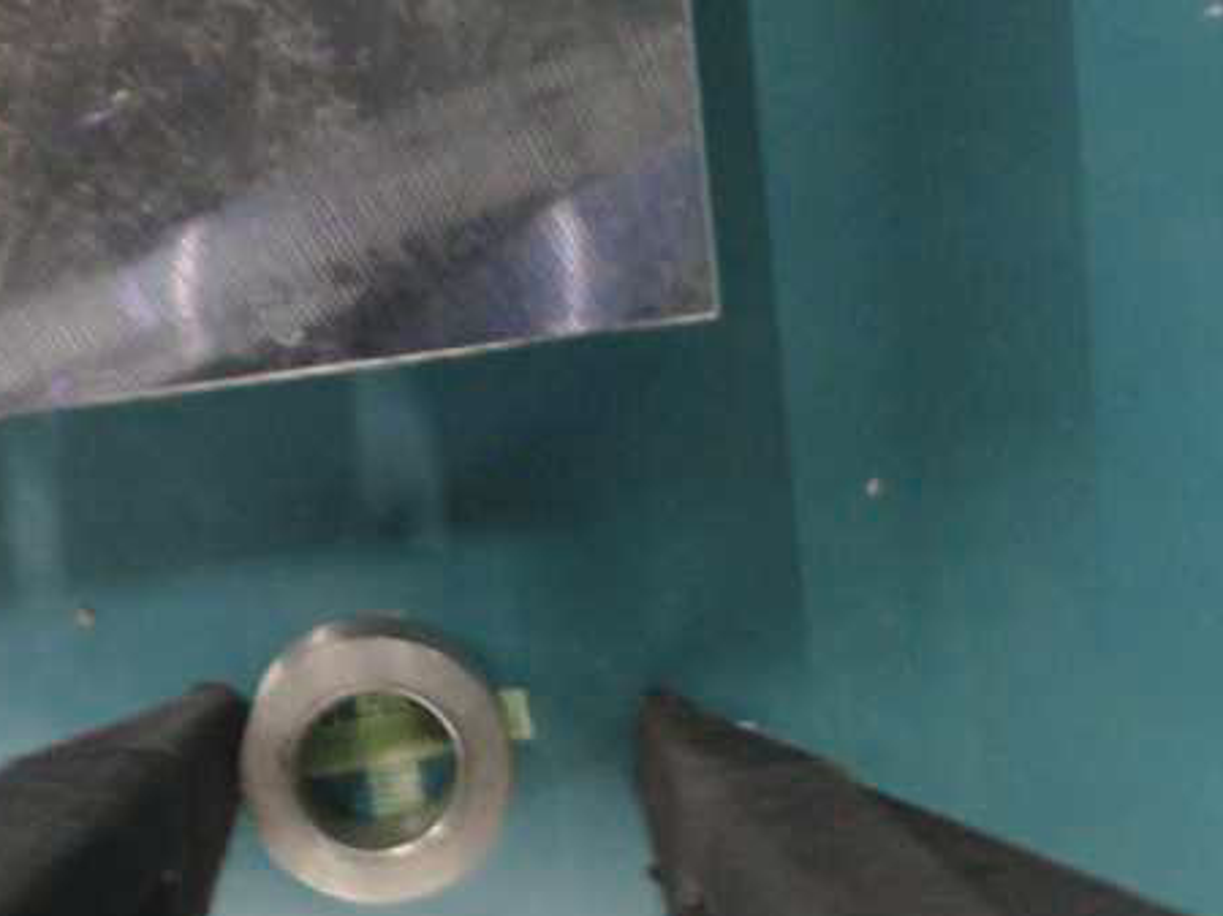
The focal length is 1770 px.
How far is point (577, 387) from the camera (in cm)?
16.1
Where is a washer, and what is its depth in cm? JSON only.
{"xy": [373, 653], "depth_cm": 16.2}
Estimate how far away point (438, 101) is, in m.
0.131
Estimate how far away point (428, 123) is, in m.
0.131
